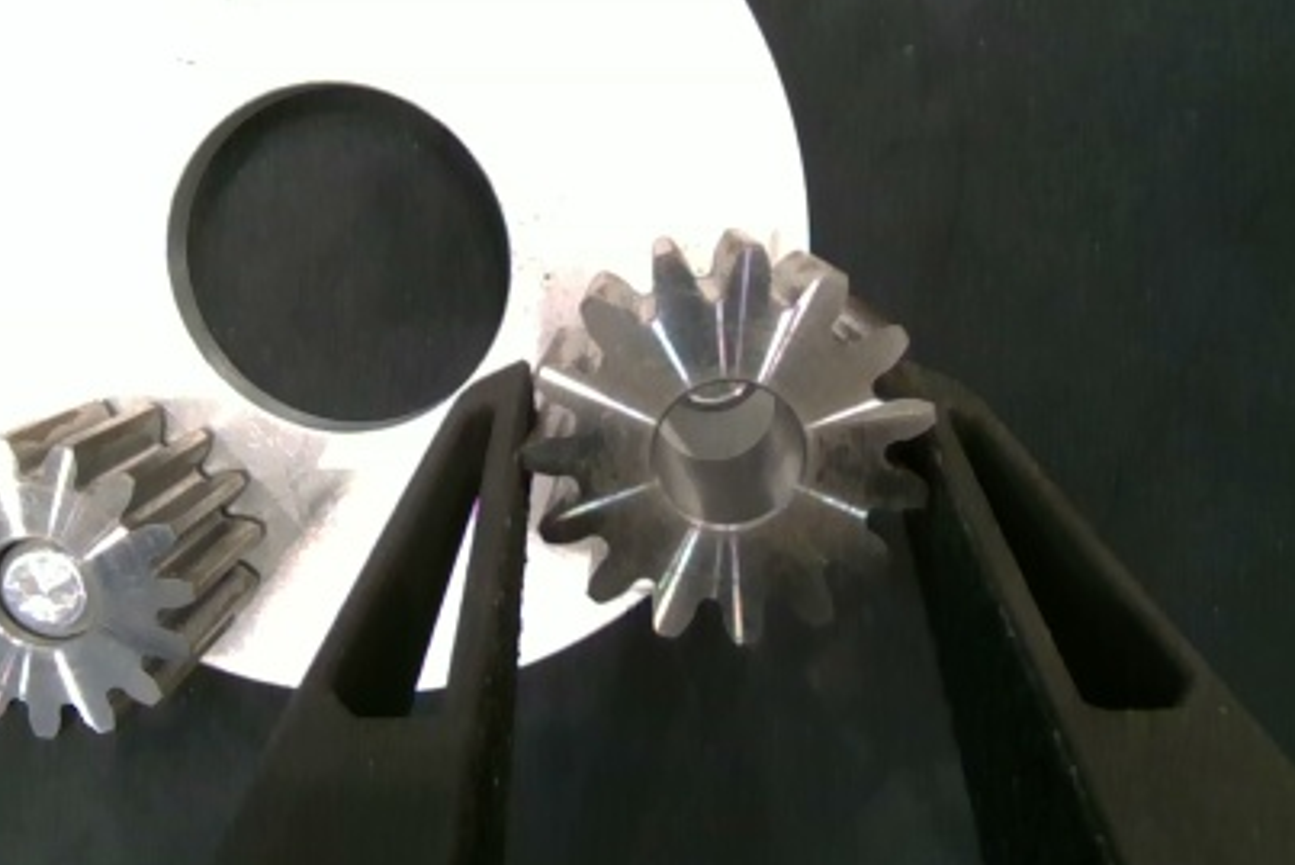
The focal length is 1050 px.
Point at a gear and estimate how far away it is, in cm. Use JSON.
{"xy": [718, 429], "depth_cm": 10.4}
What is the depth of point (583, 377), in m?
0.11
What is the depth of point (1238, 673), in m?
0.17
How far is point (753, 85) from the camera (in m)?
0.15
